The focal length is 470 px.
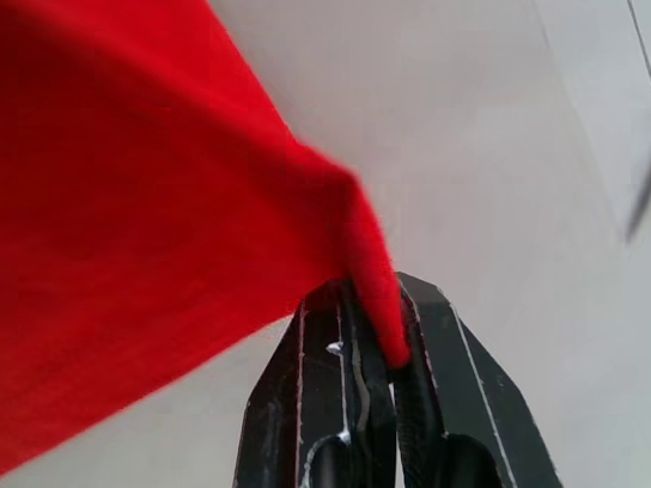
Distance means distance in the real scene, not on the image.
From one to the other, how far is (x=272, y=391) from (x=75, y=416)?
76 millimetres

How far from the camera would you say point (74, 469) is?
0.375 ft

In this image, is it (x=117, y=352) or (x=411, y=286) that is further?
(x=117, y=352)

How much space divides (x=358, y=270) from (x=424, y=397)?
0.084 feet

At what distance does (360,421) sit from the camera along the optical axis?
2.41 inches

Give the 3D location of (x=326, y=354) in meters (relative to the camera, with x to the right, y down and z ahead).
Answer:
(0.000, 0.015, 0.066)

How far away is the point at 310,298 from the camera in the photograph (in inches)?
3.01

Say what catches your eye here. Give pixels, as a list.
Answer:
- fabric (121,195)

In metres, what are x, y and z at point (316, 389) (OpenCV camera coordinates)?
(-0.001, 0.019, 0.061)

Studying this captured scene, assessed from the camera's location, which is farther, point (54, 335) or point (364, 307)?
point (54, 335)

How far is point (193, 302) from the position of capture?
0.10m

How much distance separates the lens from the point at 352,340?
0.07 m

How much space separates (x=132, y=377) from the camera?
112 mm

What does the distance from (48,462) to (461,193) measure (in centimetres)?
12.8

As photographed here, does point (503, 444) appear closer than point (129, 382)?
Yes

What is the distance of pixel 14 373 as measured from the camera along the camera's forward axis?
10.9 cm

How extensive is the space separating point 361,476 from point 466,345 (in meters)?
0.02

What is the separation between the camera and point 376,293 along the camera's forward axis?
7.5 cm
